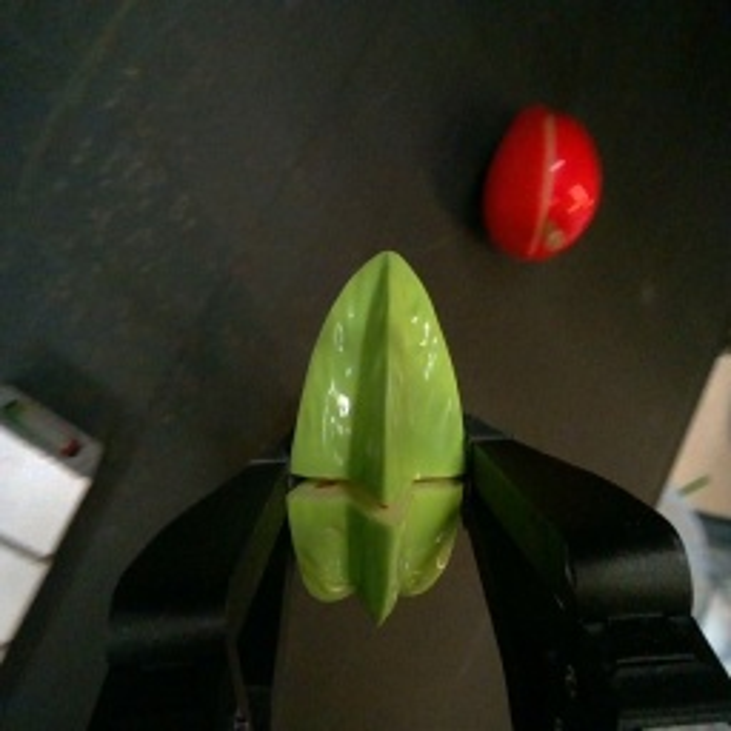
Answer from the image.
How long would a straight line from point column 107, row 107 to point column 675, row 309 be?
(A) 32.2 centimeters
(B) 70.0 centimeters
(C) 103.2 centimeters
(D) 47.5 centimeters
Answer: (A)
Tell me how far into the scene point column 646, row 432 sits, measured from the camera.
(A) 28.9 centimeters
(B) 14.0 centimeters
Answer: (A)
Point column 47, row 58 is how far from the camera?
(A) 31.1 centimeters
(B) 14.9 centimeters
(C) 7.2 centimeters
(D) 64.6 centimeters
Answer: (B)
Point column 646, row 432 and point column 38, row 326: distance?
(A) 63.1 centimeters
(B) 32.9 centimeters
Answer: (B)
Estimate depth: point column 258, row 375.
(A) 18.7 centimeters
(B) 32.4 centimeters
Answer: (A)
